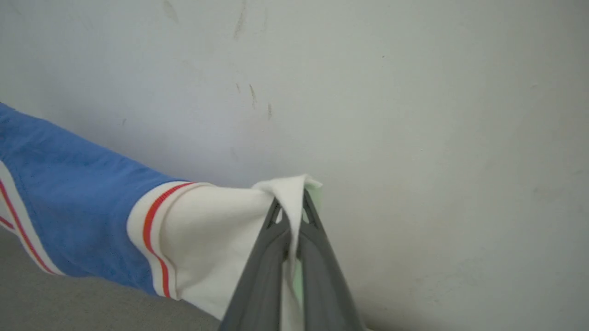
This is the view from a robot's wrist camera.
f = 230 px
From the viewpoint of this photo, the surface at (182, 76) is 21.6 centimetres away.
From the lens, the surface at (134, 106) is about 25.4 centimetres away.
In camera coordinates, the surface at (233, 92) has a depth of 21.1 centimetres.
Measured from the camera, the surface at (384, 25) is 15.3 centimetres away.
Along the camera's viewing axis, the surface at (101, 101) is 26.4 centimetres out.
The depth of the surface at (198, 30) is 18.7 centimetres.
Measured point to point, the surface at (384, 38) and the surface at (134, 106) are 26.4 centimetres apart.
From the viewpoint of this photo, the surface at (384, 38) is 15.7 centimetres away.
